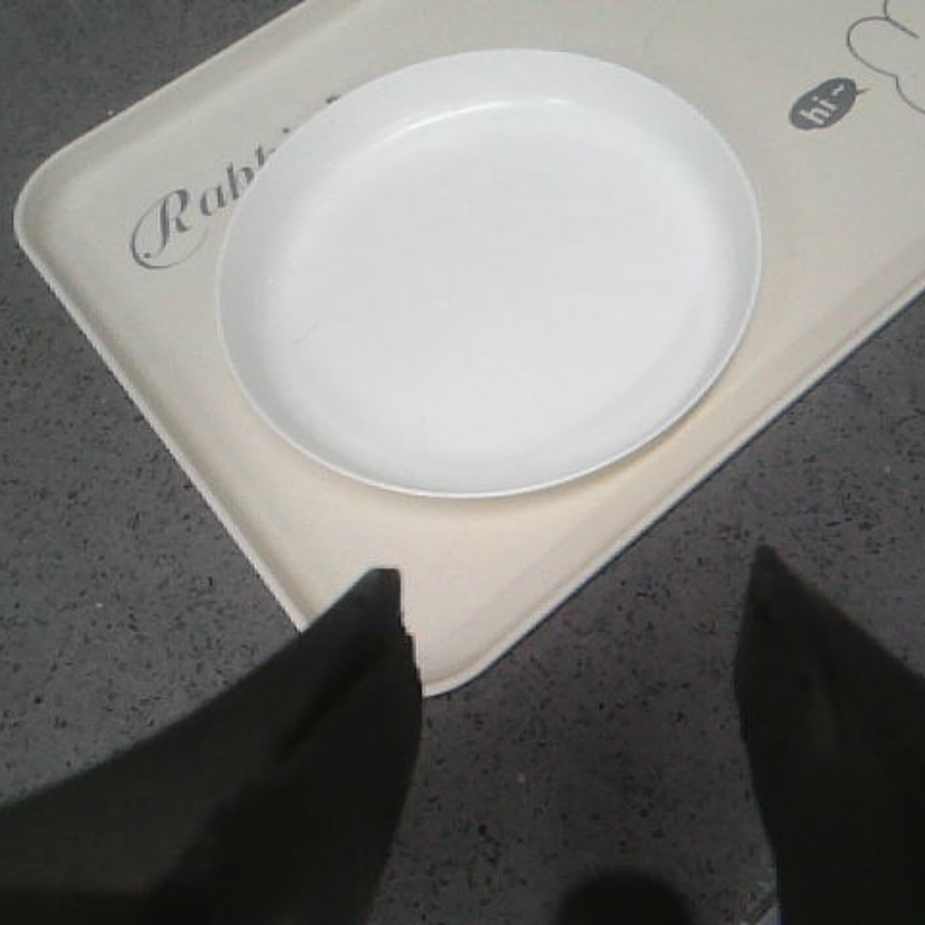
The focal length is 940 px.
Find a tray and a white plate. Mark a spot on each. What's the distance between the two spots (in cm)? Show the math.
Tray: pixel (895, 126), depth ≈ 35.3 cm
White plate: pixel (492, 264), depth ≈ 33.8 cm
Gap in the image plane ≈ 15.8 cm
Depth gap = 35.3 - 33.8 = 1.5 cm
Total distance = √(gap in the image plane² + depth gap²) = √(15.8² + 1.5²) = 15.9 cm
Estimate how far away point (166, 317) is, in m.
0.343
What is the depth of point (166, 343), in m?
0.338
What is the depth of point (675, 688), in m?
0.268
